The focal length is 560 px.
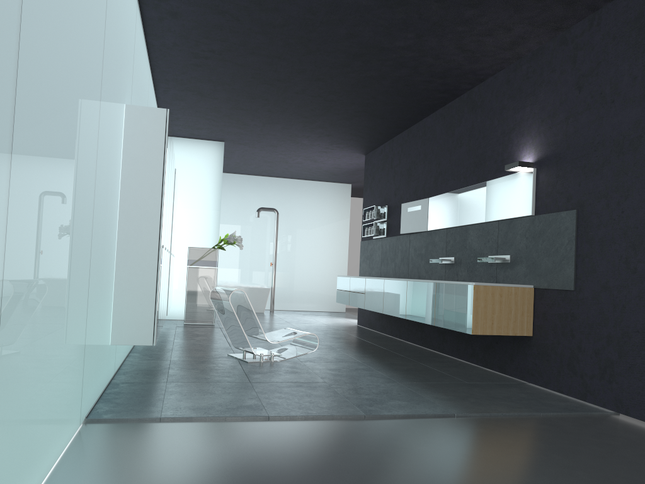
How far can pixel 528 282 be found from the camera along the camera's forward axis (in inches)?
246

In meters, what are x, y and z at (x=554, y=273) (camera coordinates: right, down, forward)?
(2.42, 0.20, 5.82)

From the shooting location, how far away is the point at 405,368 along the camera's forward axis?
679cm

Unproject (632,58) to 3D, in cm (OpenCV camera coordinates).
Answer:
(275, -174, 497)

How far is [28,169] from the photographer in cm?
224

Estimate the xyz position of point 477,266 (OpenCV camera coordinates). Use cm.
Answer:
(204, 16, 738)

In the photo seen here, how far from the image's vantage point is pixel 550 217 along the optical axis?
5.93 m

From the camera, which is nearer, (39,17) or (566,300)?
(39,17)

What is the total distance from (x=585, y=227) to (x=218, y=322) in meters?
7.70

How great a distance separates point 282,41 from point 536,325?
4.33m

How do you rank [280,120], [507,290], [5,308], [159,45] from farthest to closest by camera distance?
[280,120] > [159,45] > [507,290] > [5,308]

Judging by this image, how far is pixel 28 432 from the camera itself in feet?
8.09

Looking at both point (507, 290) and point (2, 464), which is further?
point (507, 290)

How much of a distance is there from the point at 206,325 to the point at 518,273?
6.29 m

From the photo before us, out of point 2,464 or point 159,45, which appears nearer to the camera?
point 2,464

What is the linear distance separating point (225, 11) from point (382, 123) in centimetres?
452

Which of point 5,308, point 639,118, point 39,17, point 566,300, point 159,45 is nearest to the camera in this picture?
point 5,308

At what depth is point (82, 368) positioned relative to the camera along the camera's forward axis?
3.74 meters

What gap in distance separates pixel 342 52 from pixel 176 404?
453 centimetres

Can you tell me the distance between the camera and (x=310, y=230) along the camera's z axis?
52.9 ft

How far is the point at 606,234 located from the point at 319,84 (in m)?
4.47

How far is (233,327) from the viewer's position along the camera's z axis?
6795 mm

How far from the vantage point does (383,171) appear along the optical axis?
442 inches
